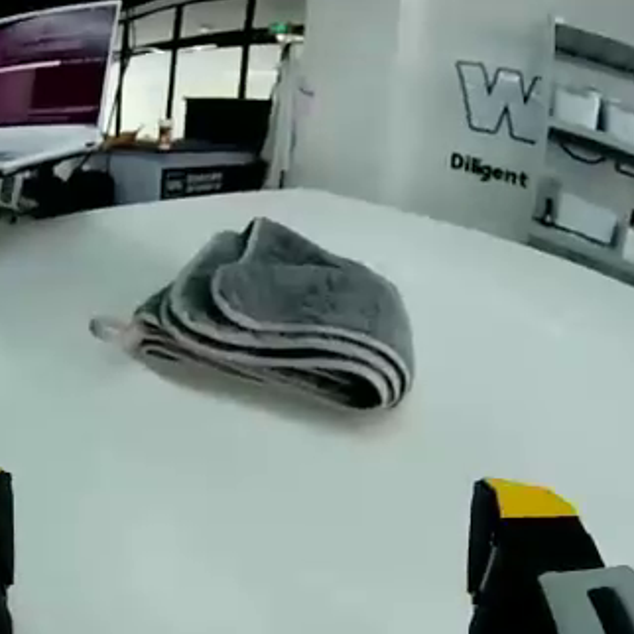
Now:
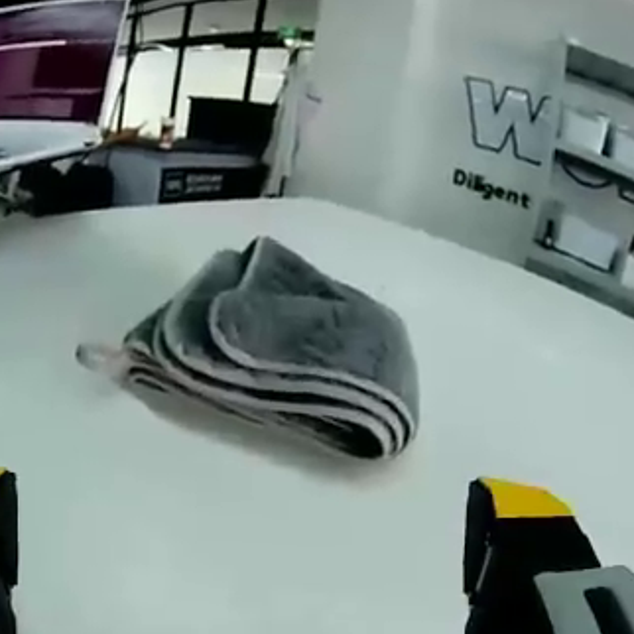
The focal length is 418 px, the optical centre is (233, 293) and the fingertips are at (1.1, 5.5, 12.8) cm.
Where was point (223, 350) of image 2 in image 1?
[226, 315]
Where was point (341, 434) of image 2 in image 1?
[340, 387]
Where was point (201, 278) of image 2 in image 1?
[203, 257]
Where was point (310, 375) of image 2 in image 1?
[307, 332]
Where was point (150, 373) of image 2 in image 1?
[160, 343]
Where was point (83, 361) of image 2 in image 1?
[97, 333]
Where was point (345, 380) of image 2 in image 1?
[341, 335]
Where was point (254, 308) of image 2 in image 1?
[253, 277]
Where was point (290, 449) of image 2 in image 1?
[293, 405]
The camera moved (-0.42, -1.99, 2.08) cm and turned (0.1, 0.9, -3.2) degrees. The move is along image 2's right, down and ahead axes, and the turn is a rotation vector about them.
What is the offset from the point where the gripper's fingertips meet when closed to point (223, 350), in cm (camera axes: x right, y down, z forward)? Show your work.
Match in image 1: (226, 315)
Lens distortion: small
Without the rotation = (226, 315) rotated by (-0.1, -0.9, 3.2) degrees = (218, 315)
Disparity in y = 315 − 350 = -35 px
Pixels from centre = 315 − 293 = 22 px
Depth = (focal length × move down − pixels from centre × move ahead) / disparity = (418 × (-1.99) − 22 × 2.08) / (-35) = (-831.82 − 45.76) / (-35) = -877.58 / (-35) = 25.1 cm
Right of the camera = (x − centre x) × depth / focal length = (223 − 233) × 25.1 / 418 = -0.6 cm
Down from the camera = (y − centre y) × depth / focal length = (350 − 293) × 25.1 / 418 = 3.4 cm
From the fingertips = (right, down, depth) − fingertips = (-0.6, 3.4, 25.1) − (1.1, 5.5, 12.8) = (-1.7, -2.1, 12.3) cm
Between the fingers? no
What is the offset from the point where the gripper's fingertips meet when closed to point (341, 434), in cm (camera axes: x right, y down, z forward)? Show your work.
Match in image 1: (340, 387)
Lens distortion: too large to triangulate
Estimated depth ≈ 23.6 cm
Right of the camera ≈ 6.5 cm
Down from the camera ≈ 8.5 cm
From the fingertips = (right, down, depth) − fingertips = (6.5, 8.5, 23.6) − (1.1, 5.5, 12.8) = (5.4, 3.0, 10.8) cm
Between the fingers? no
